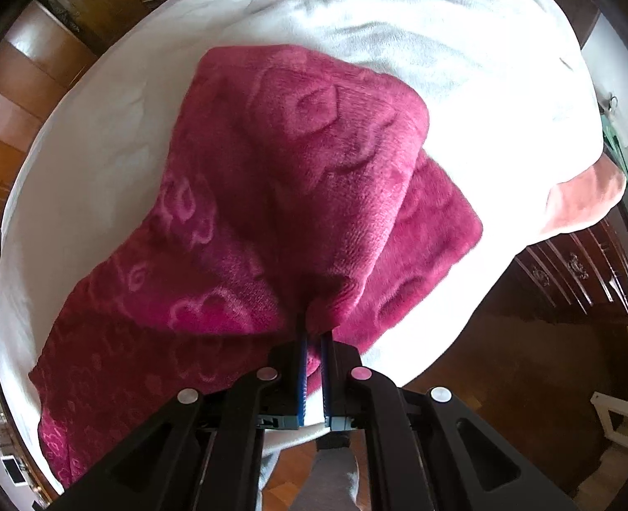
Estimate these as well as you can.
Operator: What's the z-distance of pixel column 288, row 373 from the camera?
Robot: 84 millimeters
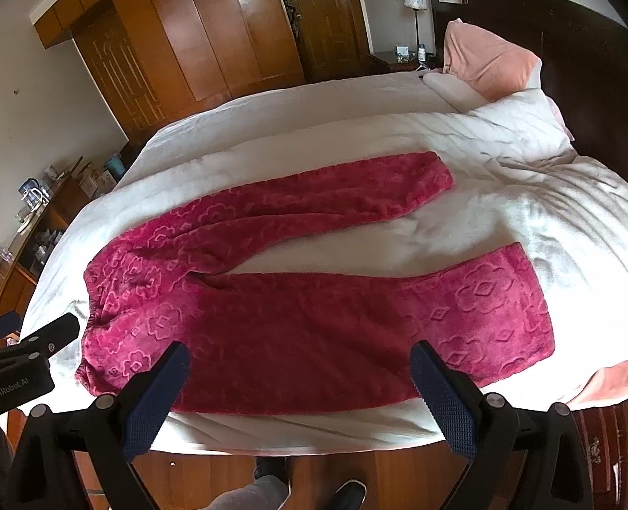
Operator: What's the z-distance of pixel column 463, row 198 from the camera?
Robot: 448 millimeters
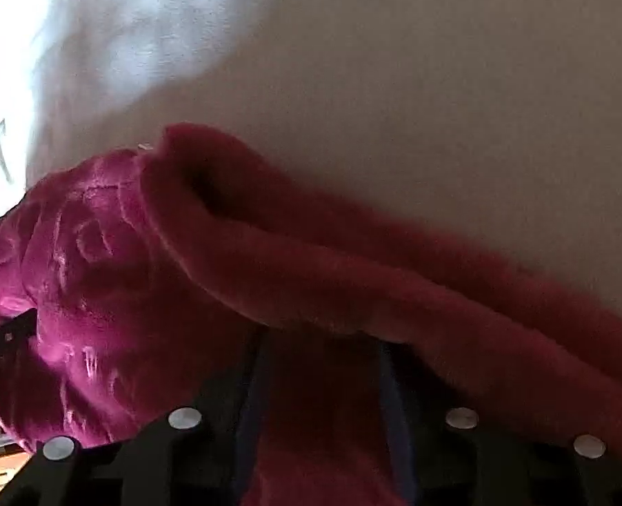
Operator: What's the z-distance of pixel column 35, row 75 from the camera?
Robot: 343 millimeters
